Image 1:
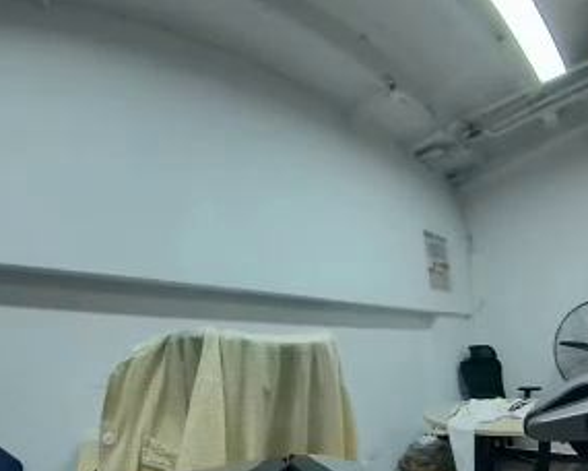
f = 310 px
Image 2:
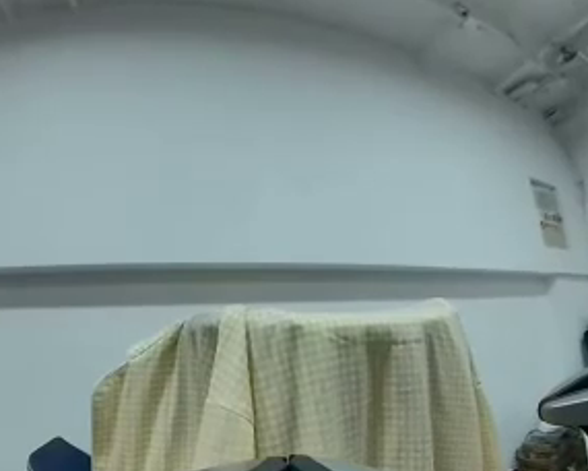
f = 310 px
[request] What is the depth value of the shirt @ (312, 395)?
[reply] 20 centimetres
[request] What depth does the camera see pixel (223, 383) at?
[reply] 19 centimetres
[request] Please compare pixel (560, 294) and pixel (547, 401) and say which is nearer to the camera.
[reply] pixel (547, 401)
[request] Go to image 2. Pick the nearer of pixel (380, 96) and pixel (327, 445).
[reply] pixel (327, 445)
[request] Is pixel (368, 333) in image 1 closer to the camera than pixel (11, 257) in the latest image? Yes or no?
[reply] no
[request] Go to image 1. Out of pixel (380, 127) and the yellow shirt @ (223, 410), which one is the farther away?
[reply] pixel (380, 127)
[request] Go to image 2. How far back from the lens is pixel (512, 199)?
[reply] 200 centimetres
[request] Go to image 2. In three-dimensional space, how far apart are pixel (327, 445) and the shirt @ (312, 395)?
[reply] 4 centimetres
